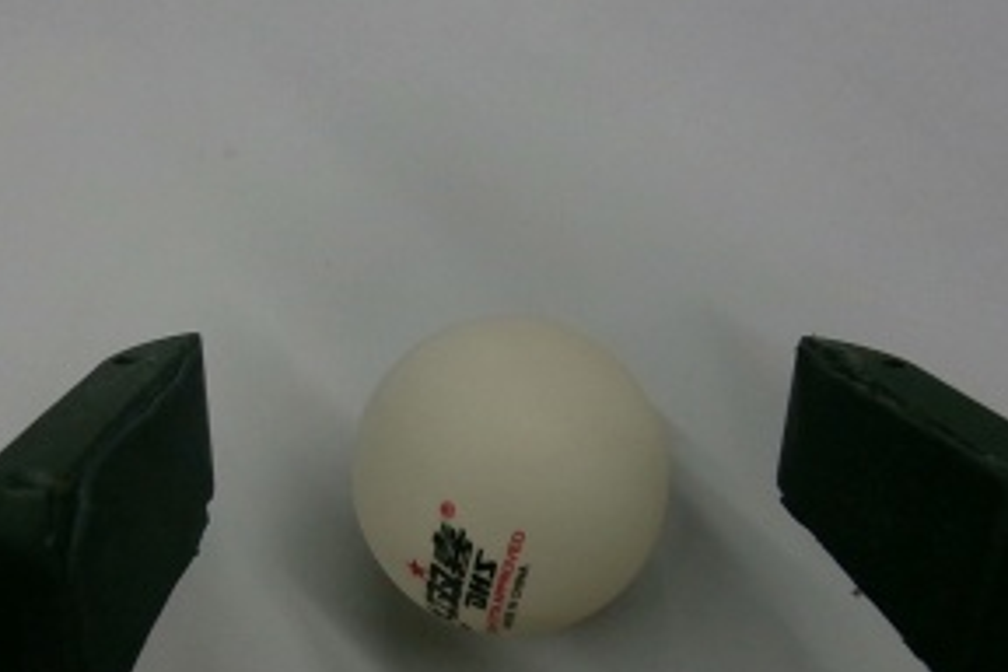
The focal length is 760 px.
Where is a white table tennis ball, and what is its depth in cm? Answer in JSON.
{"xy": [509, 474], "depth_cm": 7.9}
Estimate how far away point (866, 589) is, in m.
0.078
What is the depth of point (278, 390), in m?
0.121
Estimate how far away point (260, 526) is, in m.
0.112
